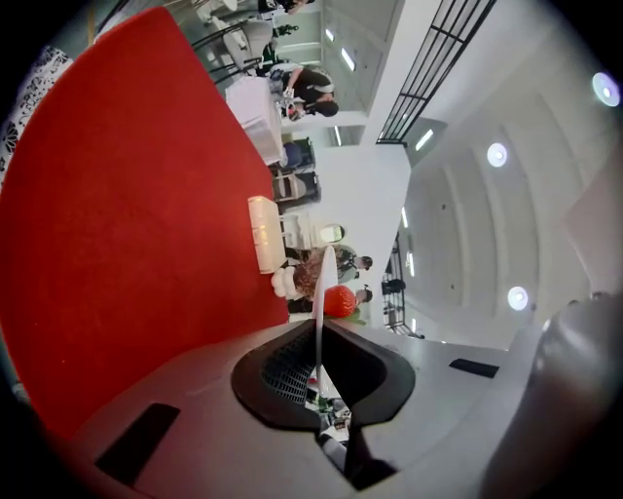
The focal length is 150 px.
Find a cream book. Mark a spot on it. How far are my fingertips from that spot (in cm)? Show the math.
Where the fingertips would meet: at (325, 315), depth ≈ 11.0 cm
Cream book: at (262, 234), depth ≈ 39.0 cm
Forward = object depth − fingertip depth = 39.0 − 11.0 = 28.0 cm
Right of the fingertips ≈ -15.3 cm
Down from the fingertips ≈ -9.1 cm
Total distance = √(forward² + right² + down²) = √(28.0² + (-15.3)² + (-9.1)²) = 33.2 cm
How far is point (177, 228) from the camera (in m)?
0.15
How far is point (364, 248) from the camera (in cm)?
331.9
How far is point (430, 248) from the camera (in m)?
5.00
